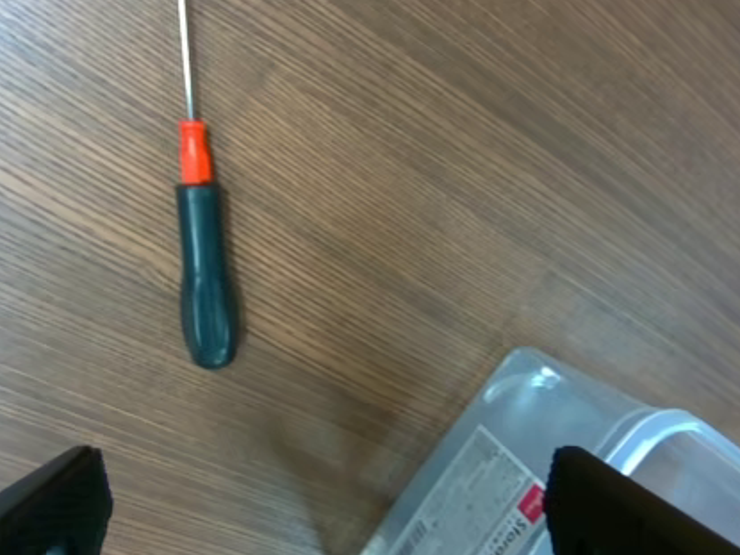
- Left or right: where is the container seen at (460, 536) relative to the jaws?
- Right.
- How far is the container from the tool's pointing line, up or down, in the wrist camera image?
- 0.129m down.
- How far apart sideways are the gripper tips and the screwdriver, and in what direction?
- 0.049m left.
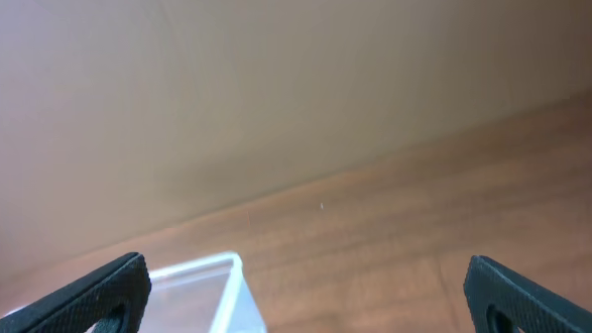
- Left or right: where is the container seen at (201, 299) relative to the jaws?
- Left.
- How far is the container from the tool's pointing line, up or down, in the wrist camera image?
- 0.218m down.
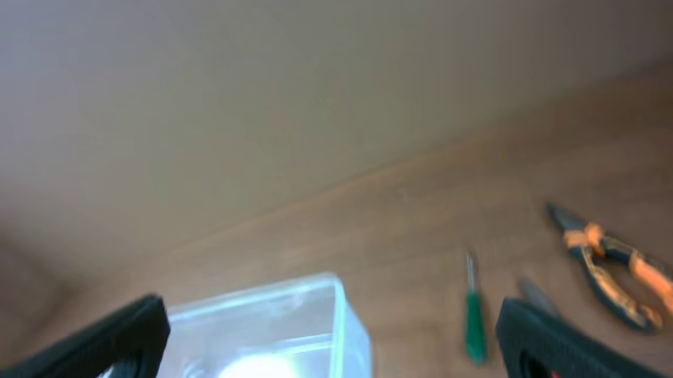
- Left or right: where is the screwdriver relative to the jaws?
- Right.
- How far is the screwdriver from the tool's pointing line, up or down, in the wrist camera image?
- 0.187m down.
